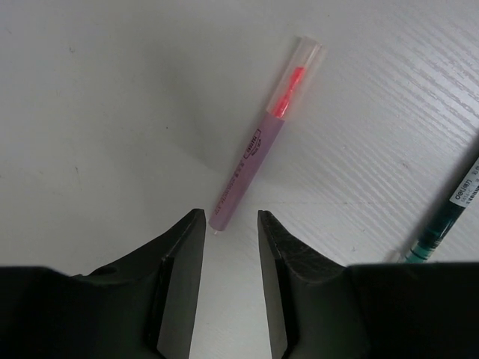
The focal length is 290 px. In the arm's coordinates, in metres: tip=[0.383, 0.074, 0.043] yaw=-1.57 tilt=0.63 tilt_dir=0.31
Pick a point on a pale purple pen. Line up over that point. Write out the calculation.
Pale purple pen: at (301, 66)
Spot straight below the gripper: (242, 197)
Error right in the picture ≈ 0.031 m
Error up in the picture ≈ 0.073 m
Picture right, in the arm's axes = (cos(yaw), sin(yaw)) = (cos(-1.57), sin(-1.57)) = (0.001, -1.000)
Picture up, in the arm's axes = (-sin(yaw), cos(yaw)) = (1.000, 0.001)
Move = error right × picture right + error up × picture up = 0.031 × (0.001, -1.000) + 0.073 × (1.000, 0.001) = (0.073, -0.031) m
Target = tip + move = (0.383, 0.074) + (0.073, -0.031) = (0.456, 0.043) m
Length of the move = √(0.073² + (-0.031)²) = 0.079 m
Lined up before moving (within 0.02 m)? 0.079 ≥ 0.02, so no
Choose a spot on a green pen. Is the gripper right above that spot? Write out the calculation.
Green pen: at (443, 221)
Spot straight below the gripper: (242, 197)
Error right in the picture ≈ 0.106 m
Error up in the picture ≈ -0.002 m
Picture right, in the arm's axes = (cos(yaw), sin(yaw)) = (cos(-1.57), sin(-1.57)) = (0.001, -1.000)
Picture up, in the arm's axes = (-sin(yaw), cos(yaw)) = (1.000, 0.001)
Move = error right × picture right + error up × picture up = 0.106 × (0.001, -1.000) + (-0.002) × (1.000, 0.001) = (-0.002, -0.106) m
Target = tip + move = (0.383, 0.074) + (-0.002, -0.106) = (0.381, -0.032) m
Length of the move = √((-0.002)² + (-0.106)²) = 0.106 m
Lined up (within 0.02 m)? 0.106 ≥ 0.02, so no
